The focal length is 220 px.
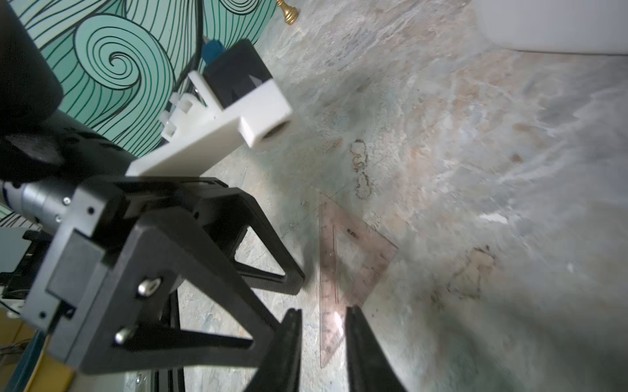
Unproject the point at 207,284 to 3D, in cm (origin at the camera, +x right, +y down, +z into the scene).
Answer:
(-4.9, 3.7, 9.6)

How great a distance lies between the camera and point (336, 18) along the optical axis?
0.925 ft

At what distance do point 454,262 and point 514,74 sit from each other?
0.106 m

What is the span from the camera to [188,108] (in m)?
0.126

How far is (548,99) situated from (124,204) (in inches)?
8.21

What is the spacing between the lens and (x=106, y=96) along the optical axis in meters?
0.478

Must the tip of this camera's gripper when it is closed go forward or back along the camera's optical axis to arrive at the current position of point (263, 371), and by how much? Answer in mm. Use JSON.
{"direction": "back", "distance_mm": 32}

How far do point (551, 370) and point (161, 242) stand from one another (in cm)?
16.0

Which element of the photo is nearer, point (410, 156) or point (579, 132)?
point (579, 132)

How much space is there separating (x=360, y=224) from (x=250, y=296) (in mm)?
87

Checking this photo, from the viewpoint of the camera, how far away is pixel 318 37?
11.71 inches

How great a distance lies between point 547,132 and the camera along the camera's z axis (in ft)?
0.356

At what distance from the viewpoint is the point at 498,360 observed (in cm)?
9.5

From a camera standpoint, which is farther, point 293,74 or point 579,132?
point 293,74

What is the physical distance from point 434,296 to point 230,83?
153 millimetres

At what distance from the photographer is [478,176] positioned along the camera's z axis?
0.400 ft

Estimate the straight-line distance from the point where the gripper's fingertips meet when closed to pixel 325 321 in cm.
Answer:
6.5

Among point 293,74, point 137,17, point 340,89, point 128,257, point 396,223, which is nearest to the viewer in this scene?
point 128,257

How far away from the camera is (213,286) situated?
0.097 meters

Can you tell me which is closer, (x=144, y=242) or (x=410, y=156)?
(x=144, y=242)

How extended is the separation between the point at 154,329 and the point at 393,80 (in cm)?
21.6

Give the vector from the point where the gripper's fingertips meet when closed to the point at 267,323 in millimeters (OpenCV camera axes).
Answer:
(-25, 7, 9)

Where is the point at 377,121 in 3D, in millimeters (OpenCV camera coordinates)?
(47, -55, 179)

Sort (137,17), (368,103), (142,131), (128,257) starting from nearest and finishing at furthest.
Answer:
(128,257) → (368,103) → (137,17) → (142,131)

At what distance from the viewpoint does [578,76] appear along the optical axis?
107mm

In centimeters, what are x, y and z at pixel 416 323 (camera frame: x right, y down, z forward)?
(5.2, 6.5, 11.8)

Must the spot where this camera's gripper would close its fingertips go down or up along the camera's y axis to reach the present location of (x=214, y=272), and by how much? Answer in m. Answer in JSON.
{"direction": "up", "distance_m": 0.018}
